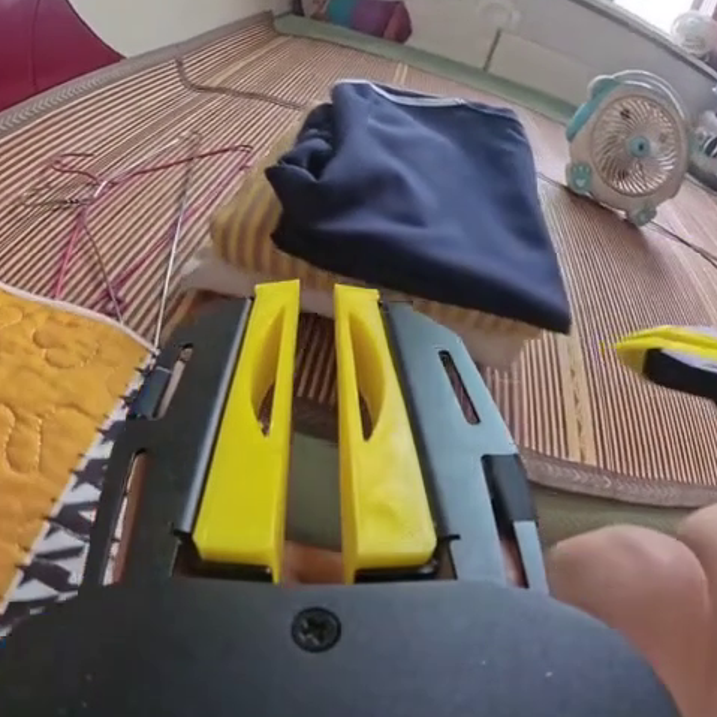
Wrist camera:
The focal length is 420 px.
What is the depth value of point (x=413, y=204)?
A) 339 millimetres
B) 720 millimetres
-> A
What is the depth value of point (x=246, y=59)?
A) 990 millimetres
B) 462 millimetres
C) 2122 millimetres
D) 4549 millimetres
-> A
What is the depth value of point (x=609, y=33)?
A) 1984 millimetres
B) 1297 millimetres
C) 848 millimetres
-> B
What is the depth value of point (x=72, y=472)?
A) 503 millimetres
B) 128 millimetres
C) 202 millimetres
D) 319 millimetres
-> C
What is the depth value of point (x=172, y=2)?
A) 656 millimetres
B) 955 millimetres
-> A
What is the depth value of point (x=210, y=96)?
A) 785 millimetres
B) 2632 millimetres
C) 1438 millimetres
-> A
Please determine how far apart point (x=413, y=204) and point (x=172, y=2) are.
A) 1854 millimetres
B) 852 millimetres
C) 4037 millimetres
-> B
